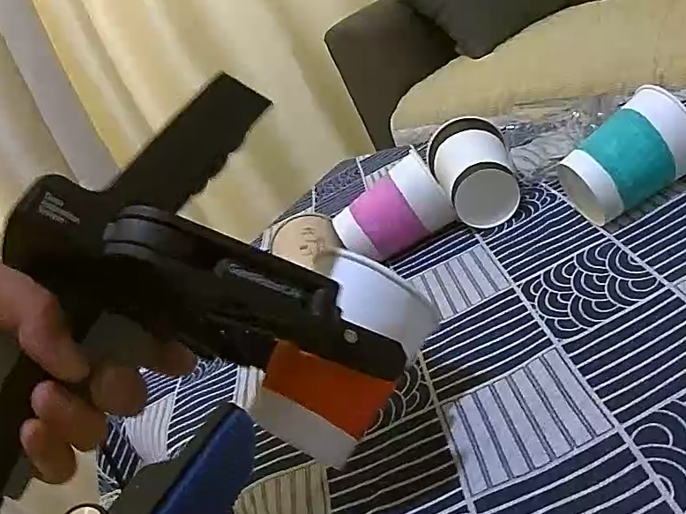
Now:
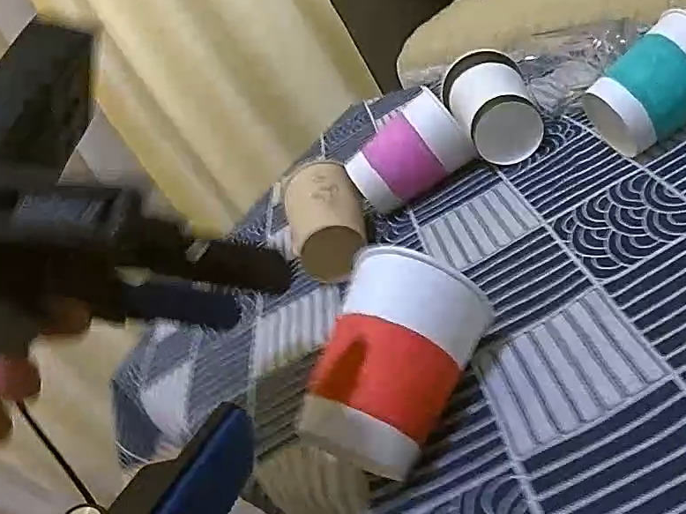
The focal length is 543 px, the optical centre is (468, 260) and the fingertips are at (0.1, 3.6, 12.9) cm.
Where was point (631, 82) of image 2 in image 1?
[602, 155]
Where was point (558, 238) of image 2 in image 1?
[525, 299]
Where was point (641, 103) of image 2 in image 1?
[610, 175]
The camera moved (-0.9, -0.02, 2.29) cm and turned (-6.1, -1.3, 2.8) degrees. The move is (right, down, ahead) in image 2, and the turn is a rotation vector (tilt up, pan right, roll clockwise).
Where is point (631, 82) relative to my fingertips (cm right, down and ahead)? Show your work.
In image 1: (602, 155)
Lens distortion: too large to triangulate
Depth by eye ≈ 31.2 cm
Right of the camera ≈ 10.1 cm
Down from the camera ≈ -11.0 cm
Offset = (right, down, depth) − fingertips = (10.1, -11.0, 31.2) − (0.1, 3.6, 12.9) = (10.0, -14.6, 18.3) cm
Between the fingers? no
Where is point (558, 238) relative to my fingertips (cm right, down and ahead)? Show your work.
In image 1: (525, 299)
Lens distortion: small
Corrected for the turn = (525, 299) rotated by (6.1, 1.3, -2.8) degrees = (538, 238)
Shift in x = 538 − 558 = -20 px
Pixels from centre = 538 − 468 = 70 px
Depth = (focal length × move right − pixels from centre × move ahead) / shift = (543 × (-0.9) − 70 × 2.29) / (-20) = (-488.7 − 160.3) / (-20) = -649 / (-20) = 32.5 cm
Right of the camera = (x − centre x) × depth / focal length = (558 − 468) × 32.5 / 543 = 5.4 cm
Down from the camera = (y − centre y) × depth / focal length = (238 − 260) × 32.5 / 543 = -1.3 cm
Offset = (right, down, depth) − fingertips = (5.4, -1.3, 32.5) − (0.1, 3.6, 12.9) = (5.3, -4.9, 19.6) cm
Between the fingers? no
